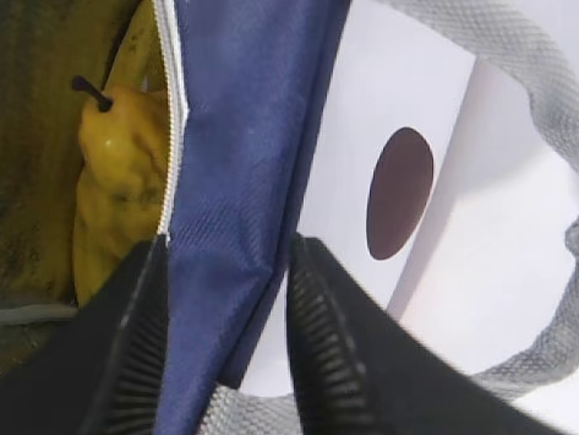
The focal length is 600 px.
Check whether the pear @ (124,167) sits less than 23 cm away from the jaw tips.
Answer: Yes.
